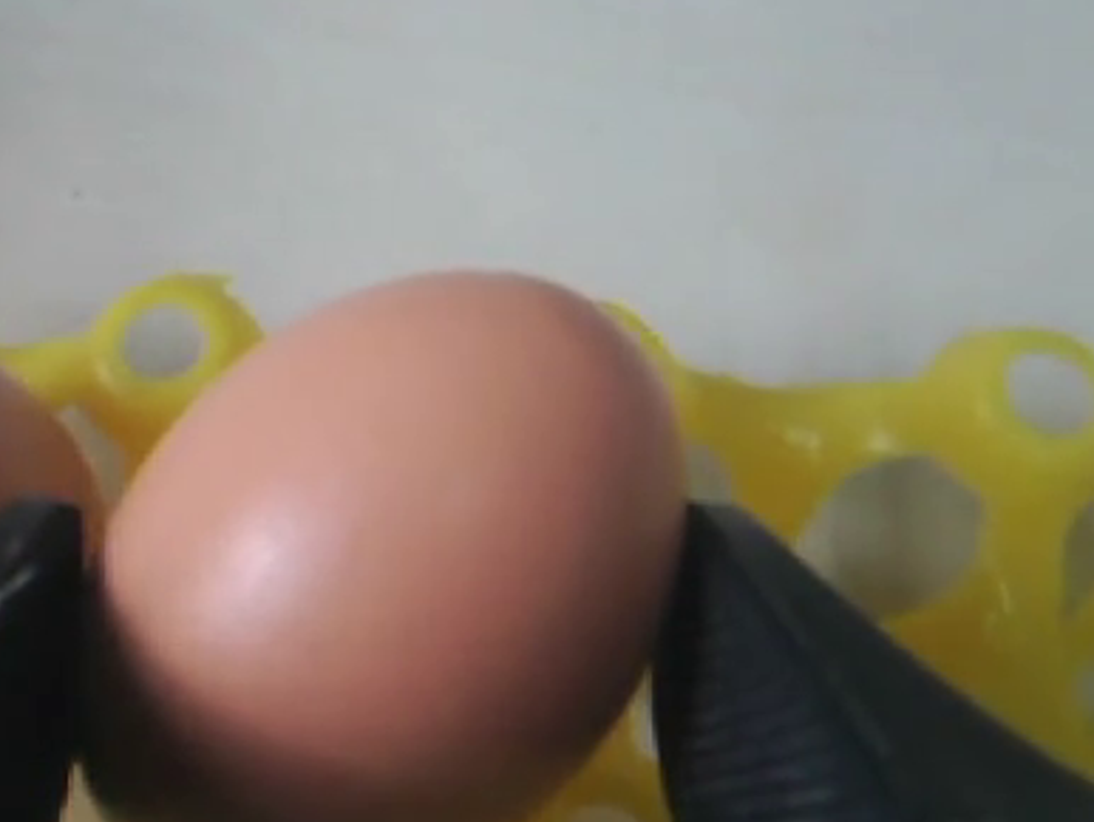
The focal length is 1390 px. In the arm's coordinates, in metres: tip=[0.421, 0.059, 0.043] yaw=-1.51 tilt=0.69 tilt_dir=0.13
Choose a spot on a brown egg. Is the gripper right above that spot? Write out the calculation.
Brown egg: at (392, 599)
Going straight down, the gripper lands at: (381, 597)
Error right in the picture ≈ 0.002 m
Error up in the picture ≈ -0.002 m
Picture right, in the arm's axes = (cos(yaw), sin(yaw)) = (cos(-1.51), sin(-1.51)) = (0.061, -0.998)
Picture up, in the arm's axes = (-sin(yaw), cos(yaw)) = (0.998, 0.061)
Move = error right × picture right + error up × picture up = 0.002 × (0.061, -0.998) + (-0.002) × (0.998, 0.061) = (-0.002, -0.002) m
Target = tip + move = (0.421, 0.059) + (-0.002, -0.002) = (0.419, 0.057) m
Length of the move = √((-0.002)² + (-0.002)²) = 0.003 m
Lined up (within 0.02 m)? 0.003 < 0.02, so yes
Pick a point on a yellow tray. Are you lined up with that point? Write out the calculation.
Yellow tray: at (846, 457)
Going straight down, the gripper lands at: (381, 597)
Error right in the picture ≈ 0.056 m
Error up in the picture ≈ 0.022 m
Picture right, in the arm's axes = (cos(yaw), sin(yaw)) = (cos(-1.51), sin(-1.51)) = (0.061, -0.998)
Picture up, in the arm's axes = (-sin(yaw), cos(yaw)) = (0.998, 0.061)
Move = error right × picture right + error up × picture up = 0.056 × (0.061, -0.998) + 0.022 × (0.998, 0.061) = (0.025, -0.055) m
Target = tip + move = (0.421, 0.059) + (0.025, -0.055) = (0.446, 0.004) m
Length of the move = √(0.025² + (-0.055)²) = 0.060 m
Lined up (within 0.02 m)? 0.060 ≥ 0.02, so no
